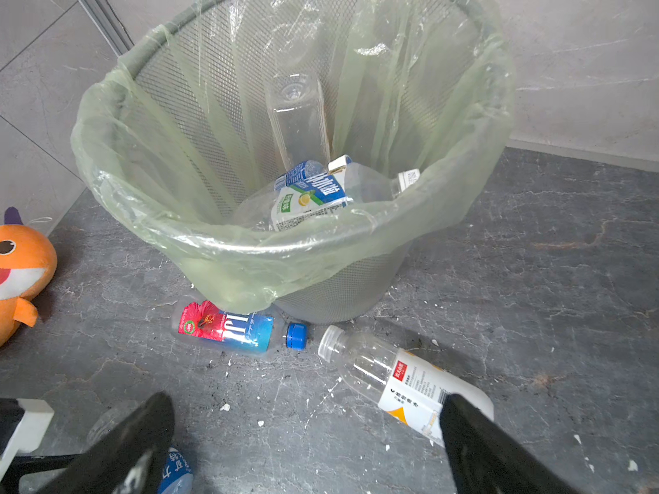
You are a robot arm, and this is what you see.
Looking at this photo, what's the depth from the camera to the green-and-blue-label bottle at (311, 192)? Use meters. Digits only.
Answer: 0.240
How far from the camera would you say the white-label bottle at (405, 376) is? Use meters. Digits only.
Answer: 0.299
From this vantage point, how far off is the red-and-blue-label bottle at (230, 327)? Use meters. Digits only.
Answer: 0.334
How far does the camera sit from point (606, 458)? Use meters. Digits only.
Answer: 0.317
